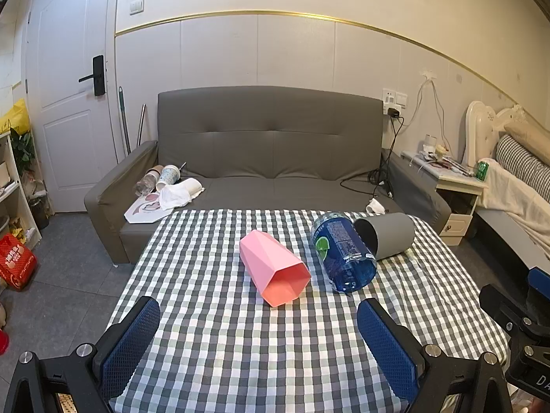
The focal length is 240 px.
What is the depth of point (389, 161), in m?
1.049
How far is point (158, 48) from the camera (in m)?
0.922
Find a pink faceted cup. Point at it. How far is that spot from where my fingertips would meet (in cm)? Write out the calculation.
Where the fingertips would meet: pixel (257, 293), depth ≈ 13.1 cm
Pink faceted cup: pixel (273, 272), depth ≈ 26.1 cm
Ahead = object depth - fingertip depth = 26.1 - 13.1 = 13.0 cm
Right of the fingertips ≈ 1.7 cm
Down from the fingertips ≈ 1.1 cm
Straight-line distance = sqrt(ahead^2 + right^2 + down^2) = sqrt(13.0^2 + 1.7^2 + 1.1^2) = 13.2 cm
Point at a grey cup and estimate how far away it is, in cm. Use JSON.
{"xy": [386, 235], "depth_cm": 32.7}
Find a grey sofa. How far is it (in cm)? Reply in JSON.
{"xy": [271, 158], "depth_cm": 113.1}
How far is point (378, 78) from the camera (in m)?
1.004
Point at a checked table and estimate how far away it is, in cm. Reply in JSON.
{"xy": [259, 354], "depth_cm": 23.5}
